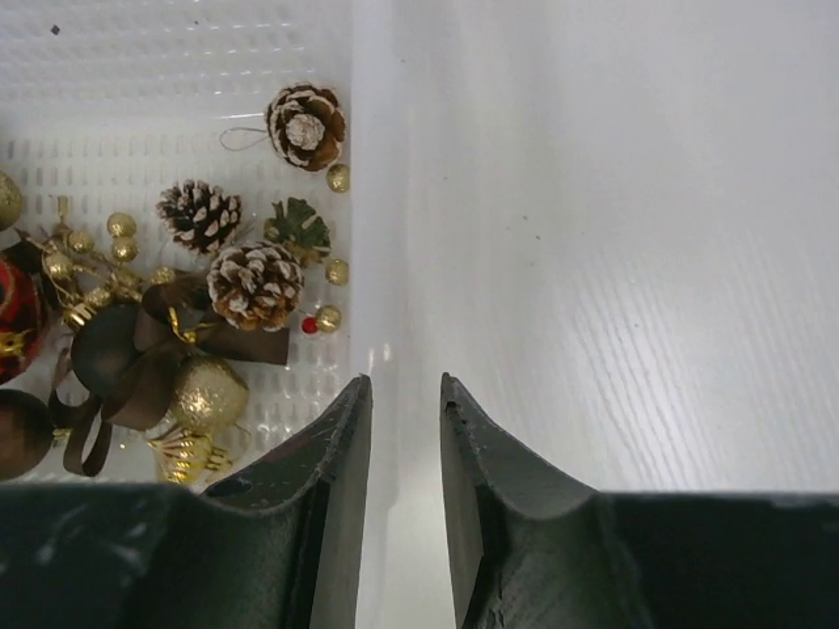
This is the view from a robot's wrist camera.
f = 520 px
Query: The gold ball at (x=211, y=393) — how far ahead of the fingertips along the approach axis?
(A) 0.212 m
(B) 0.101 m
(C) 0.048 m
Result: (C)
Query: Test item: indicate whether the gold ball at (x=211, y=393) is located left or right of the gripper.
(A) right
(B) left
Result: (B)
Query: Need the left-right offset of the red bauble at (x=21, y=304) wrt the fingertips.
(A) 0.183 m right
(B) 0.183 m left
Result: (B)
